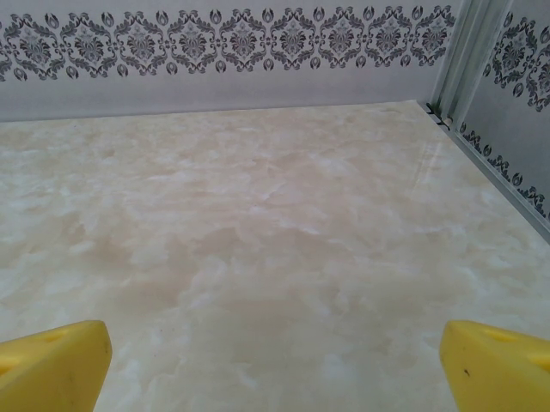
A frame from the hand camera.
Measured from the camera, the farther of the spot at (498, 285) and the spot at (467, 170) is the spot at (467, 170).
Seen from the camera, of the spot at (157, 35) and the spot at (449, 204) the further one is the spot at (157, 35).
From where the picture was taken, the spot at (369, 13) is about 38 centimeters away.
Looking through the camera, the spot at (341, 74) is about 42 centimeters away.
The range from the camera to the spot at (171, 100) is 42 centimeters.
